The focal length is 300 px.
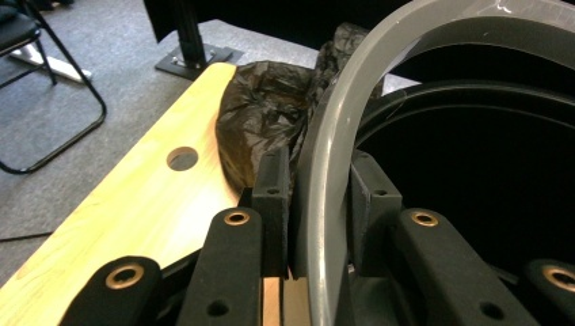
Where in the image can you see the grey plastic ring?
(326, 156)

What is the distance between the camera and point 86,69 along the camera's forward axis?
1507mm

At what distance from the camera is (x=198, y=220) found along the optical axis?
0.41m

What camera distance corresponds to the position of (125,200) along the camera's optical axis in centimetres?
42.1

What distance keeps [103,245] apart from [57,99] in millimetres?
1358

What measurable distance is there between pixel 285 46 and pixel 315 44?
13.50 inches

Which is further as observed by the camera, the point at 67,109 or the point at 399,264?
the point at 67,109

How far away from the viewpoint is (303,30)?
4.418ft

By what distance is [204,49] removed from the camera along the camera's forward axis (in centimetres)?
162.4

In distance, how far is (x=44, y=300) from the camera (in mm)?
340

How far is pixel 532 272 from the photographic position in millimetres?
59

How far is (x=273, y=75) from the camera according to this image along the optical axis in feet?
1.59

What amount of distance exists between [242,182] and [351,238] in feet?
1.03

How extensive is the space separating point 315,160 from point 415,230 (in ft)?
0.11

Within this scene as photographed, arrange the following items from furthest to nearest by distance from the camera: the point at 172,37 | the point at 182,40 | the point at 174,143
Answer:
the point at 172,37 > the point at 182,40 > the point at 174,143

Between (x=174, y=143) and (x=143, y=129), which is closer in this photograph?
(x=174, y=143)

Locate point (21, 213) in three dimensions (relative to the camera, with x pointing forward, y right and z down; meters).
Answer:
(1.033, -0.941, 0.178)

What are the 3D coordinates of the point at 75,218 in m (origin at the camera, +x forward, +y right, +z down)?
(0.401, -0.291, 0.075)
